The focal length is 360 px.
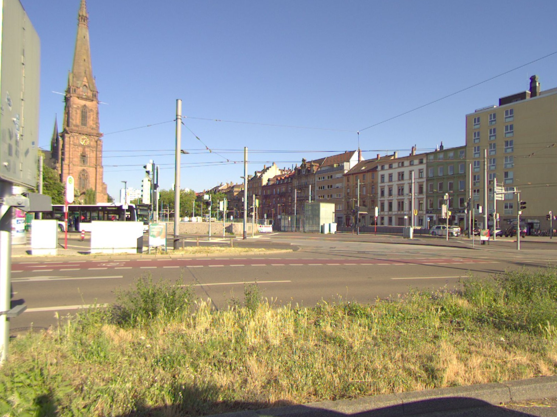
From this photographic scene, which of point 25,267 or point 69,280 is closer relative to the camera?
point 69,280

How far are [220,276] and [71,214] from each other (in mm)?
34679

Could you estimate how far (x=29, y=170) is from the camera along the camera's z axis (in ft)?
12.5

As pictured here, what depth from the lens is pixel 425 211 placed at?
262 feet

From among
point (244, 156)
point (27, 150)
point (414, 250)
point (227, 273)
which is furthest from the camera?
point (244, 156)

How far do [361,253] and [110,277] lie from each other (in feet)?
36.4

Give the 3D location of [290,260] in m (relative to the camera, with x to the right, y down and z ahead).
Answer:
(0.42, 1.78, 12.89)

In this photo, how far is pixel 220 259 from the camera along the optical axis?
1244 centimetres

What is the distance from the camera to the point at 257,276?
30.4 ft

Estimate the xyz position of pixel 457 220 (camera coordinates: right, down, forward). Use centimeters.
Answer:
(3641, 233, 7372)

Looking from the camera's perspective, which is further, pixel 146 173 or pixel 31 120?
pixel 146 173

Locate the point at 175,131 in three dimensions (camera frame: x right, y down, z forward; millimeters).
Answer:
(-5038, -3614, 17765)

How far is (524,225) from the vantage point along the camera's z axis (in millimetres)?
62843

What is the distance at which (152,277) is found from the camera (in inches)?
351

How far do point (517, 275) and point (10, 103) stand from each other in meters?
8.38

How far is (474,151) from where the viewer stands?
2798 inches

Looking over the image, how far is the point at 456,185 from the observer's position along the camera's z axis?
74.0 m

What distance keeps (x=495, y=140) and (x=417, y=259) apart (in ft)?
211

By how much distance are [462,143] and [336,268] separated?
72182 millimetres

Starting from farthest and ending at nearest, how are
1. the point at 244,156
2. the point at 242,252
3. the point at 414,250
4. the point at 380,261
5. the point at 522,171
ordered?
the point at 522,171 → the point at 244,156 → the point at 414,250 → the point at 242,252 → the point at 380,261

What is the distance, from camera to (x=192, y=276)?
925 centimetres

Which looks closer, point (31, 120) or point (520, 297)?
point (31, 120)

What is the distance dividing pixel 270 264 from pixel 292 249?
21.5 feet
